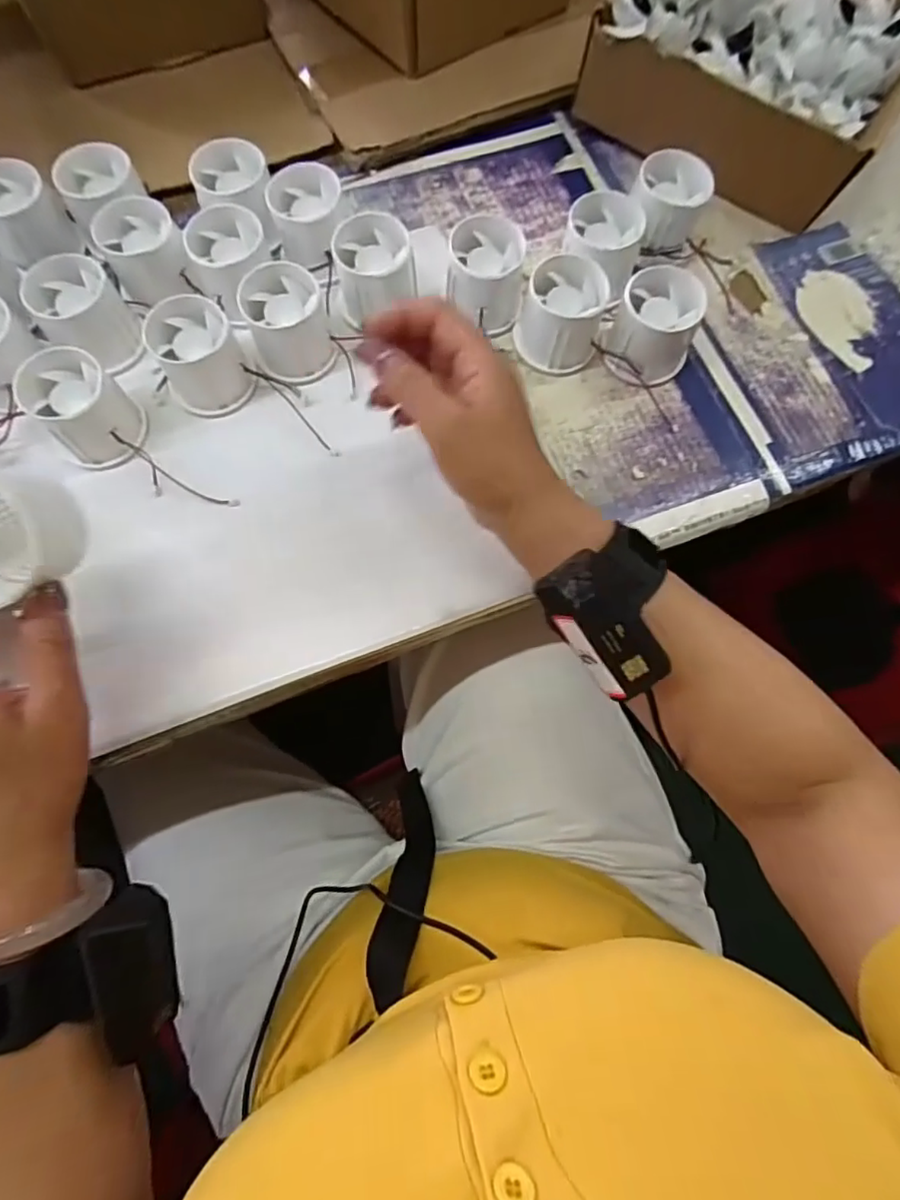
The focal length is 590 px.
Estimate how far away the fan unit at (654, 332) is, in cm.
39.2
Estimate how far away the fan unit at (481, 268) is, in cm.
39.9
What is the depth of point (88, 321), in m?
0.36
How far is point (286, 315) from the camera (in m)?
0.36
